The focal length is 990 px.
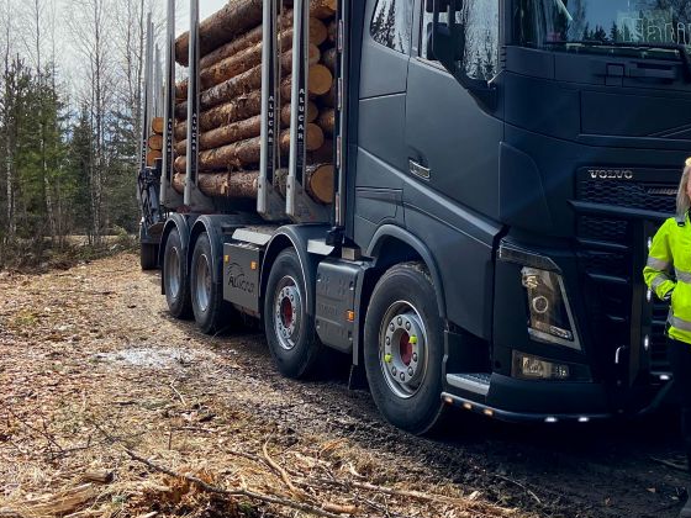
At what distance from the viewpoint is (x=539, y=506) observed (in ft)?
17.8

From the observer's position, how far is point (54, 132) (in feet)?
123

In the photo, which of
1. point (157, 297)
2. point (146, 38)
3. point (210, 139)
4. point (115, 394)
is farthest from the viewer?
point (146, 38)

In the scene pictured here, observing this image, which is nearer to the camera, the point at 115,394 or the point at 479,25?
the point at 479,25

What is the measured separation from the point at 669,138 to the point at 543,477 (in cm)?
214

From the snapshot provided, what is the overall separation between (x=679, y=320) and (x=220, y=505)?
2470 millimetres

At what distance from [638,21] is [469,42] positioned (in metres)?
1.00

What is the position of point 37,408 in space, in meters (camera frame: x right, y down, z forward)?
(-2.29, 1.11, 7.79)

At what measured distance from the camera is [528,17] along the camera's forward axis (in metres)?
5.46

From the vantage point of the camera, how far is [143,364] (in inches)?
386

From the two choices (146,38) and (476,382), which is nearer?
(476,382)

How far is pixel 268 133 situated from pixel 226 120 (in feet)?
7.46

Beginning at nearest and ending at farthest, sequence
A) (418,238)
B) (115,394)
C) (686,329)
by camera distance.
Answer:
(686,329)
(418,238)
(115,394)

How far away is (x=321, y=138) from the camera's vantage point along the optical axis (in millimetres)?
8095

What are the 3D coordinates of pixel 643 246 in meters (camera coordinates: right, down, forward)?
(1.65, -0.07, 5.36)

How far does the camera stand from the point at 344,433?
22.8 feet

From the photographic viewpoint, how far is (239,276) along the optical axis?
32.4 feet

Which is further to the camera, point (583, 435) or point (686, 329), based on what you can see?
point (583, 435)

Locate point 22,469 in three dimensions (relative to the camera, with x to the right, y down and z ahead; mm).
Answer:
(-1829, 1193, 5985)

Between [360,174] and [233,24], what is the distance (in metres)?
4.09

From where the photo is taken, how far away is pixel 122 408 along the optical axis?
7.82m

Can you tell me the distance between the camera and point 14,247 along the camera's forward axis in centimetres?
3205

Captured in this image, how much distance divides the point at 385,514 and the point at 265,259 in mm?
4158
